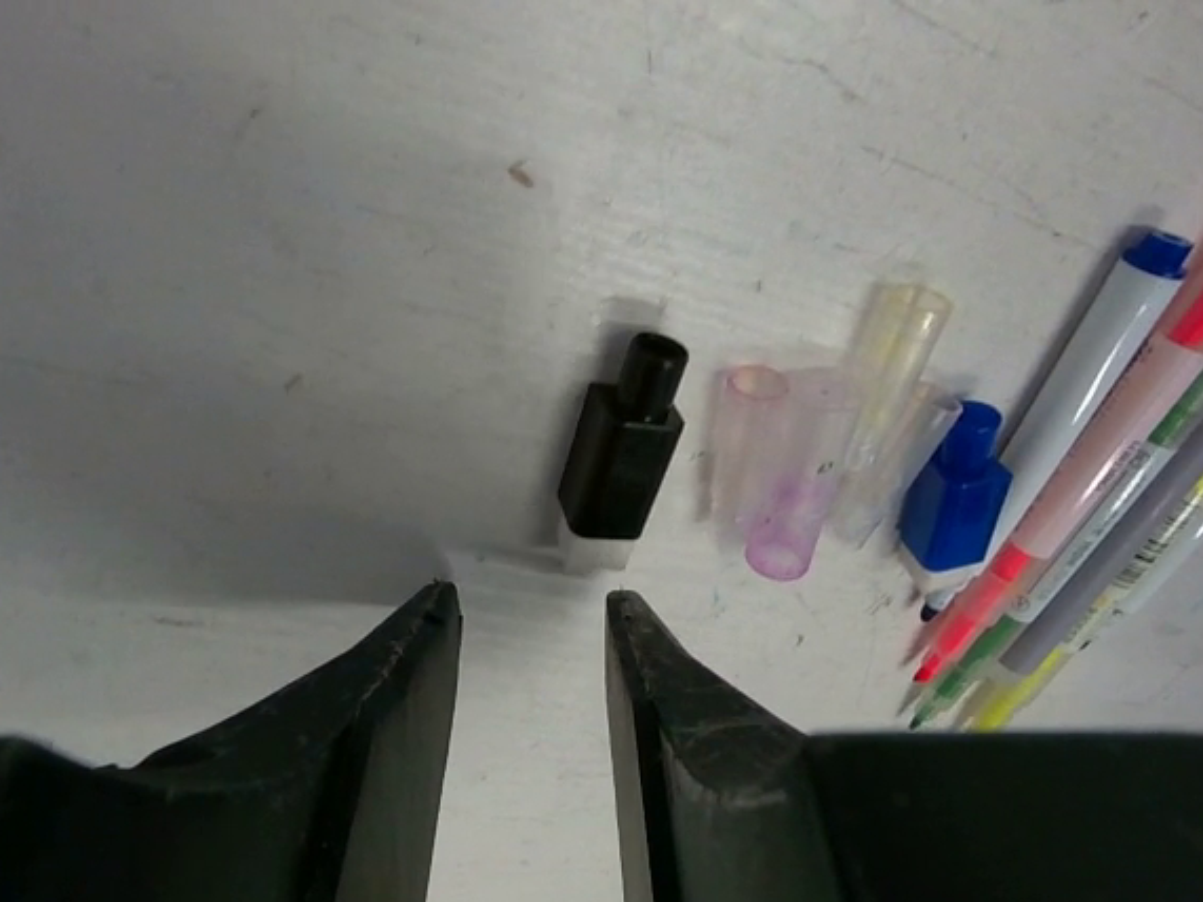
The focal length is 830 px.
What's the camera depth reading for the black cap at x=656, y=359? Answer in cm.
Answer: About 11.9 cm.
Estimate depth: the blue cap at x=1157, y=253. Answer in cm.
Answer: 13.0 cm or so.
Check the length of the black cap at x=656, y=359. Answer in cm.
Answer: Around 1.3 cm, longest side.
